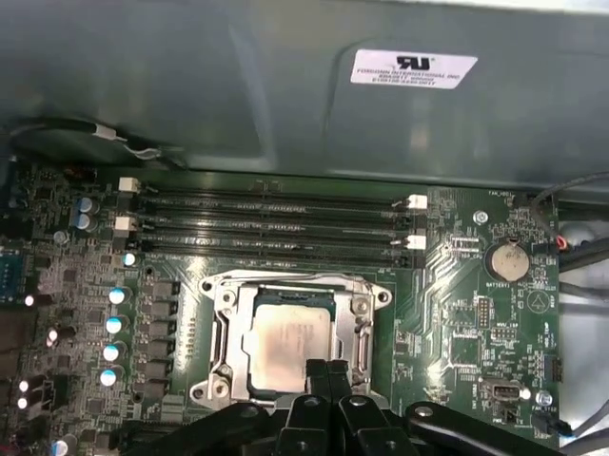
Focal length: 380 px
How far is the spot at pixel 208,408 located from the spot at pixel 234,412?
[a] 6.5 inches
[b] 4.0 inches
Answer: [b] 4.0 inches
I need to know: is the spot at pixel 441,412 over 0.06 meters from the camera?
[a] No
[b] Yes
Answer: [b] Yes
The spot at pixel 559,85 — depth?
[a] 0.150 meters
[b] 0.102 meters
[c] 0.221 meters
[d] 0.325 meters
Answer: [b] 0.102 meters
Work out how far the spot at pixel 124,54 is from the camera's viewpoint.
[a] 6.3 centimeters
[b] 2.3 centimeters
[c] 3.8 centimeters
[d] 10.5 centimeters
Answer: [d] 10.5 centimeters
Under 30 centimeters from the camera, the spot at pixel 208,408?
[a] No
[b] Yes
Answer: [b] Yes
